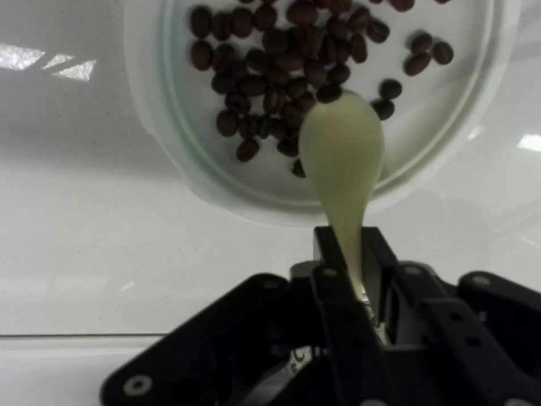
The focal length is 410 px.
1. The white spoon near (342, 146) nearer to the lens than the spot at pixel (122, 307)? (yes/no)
yes
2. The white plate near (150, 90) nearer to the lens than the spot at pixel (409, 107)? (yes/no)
yes
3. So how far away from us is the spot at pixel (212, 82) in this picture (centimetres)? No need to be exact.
16
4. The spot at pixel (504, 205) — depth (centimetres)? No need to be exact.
23
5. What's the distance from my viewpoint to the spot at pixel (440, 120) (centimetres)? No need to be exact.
19
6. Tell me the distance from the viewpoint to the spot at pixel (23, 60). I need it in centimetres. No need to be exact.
14
